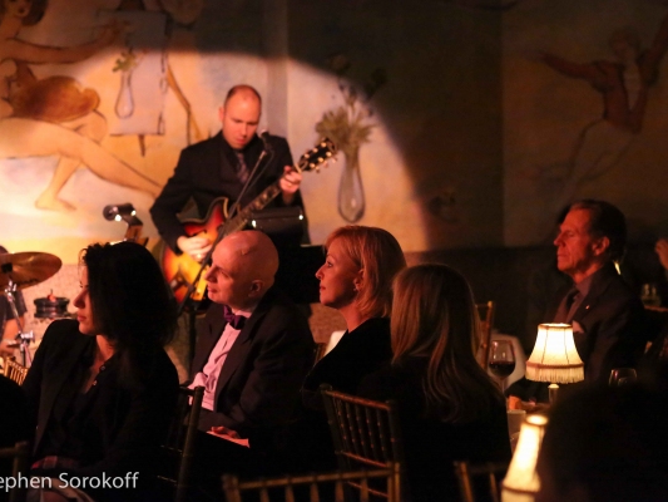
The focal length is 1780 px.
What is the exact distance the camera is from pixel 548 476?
2.79 meters

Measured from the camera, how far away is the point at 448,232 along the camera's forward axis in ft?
45.9

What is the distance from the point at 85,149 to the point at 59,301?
2.09 m

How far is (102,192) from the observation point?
39.3 ft

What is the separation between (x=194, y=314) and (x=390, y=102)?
2828 mm

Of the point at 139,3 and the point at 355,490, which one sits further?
the point at 139,3

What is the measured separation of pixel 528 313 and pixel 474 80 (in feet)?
6.35

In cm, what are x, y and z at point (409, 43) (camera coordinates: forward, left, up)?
(1351, -57, 157)

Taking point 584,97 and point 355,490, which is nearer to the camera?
point 355,490

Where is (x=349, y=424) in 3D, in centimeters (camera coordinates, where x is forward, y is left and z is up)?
(498, -4, -49)

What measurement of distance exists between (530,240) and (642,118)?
1339mm

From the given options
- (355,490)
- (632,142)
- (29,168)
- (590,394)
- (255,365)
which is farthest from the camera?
(632,142)

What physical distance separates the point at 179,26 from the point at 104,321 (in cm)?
730

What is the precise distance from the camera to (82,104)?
11915 millimetres

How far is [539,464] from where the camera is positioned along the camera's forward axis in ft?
9.26

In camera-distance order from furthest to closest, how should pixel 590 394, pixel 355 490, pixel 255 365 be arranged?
pixel 255 365 → pixel 355 490 → pixel 590 394

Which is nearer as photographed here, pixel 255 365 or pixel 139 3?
pixel 255 365

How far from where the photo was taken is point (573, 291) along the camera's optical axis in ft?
25.9

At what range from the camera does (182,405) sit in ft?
17.9

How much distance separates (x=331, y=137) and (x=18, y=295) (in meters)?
2.92

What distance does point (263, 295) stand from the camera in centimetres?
718

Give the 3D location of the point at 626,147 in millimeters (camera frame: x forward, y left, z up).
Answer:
(14051, -2308, 817)

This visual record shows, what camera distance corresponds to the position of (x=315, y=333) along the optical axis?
1282 cm
